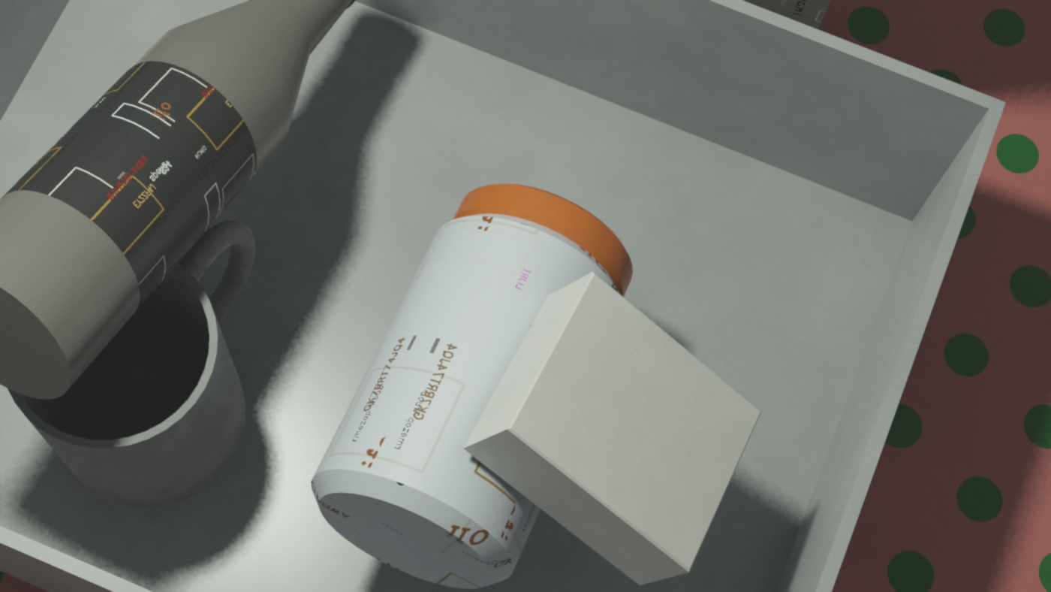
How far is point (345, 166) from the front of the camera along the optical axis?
78.3 cm

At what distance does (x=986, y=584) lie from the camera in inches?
29.02

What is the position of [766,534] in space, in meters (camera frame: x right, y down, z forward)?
(0.100, 0.099, 0.737)

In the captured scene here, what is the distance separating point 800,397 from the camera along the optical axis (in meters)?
0.76

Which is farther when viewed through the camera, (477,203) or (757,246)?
(757,246)

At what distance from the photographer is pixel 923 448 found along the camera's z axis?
0.76 metres

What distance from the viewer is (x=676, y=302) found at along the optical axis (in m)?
0.77

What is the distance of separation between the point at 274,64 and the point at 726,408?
210 millimetres

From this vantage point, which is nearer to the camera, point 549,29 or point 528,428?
point 528,428

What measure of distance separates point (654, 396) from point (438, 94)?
23.1 cm

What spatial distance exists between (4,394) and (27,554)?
0.504ft

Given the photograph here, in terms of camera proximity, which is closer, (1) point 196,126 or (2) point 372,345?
(1) point 196,126

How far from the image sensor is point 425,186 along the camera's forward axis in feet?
2.56

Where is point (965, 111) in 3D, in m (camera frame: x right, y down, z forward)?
(0.171, -0.071, 0.685)

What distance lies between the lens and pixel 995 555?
0.74 meters

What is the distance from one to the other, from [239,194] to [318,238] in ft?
0.13

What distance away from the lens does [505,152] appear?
0.79 metres

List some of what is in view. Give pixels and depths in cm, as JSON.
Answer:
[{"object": "jar", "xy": [447, 383], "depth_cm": 62.9}]
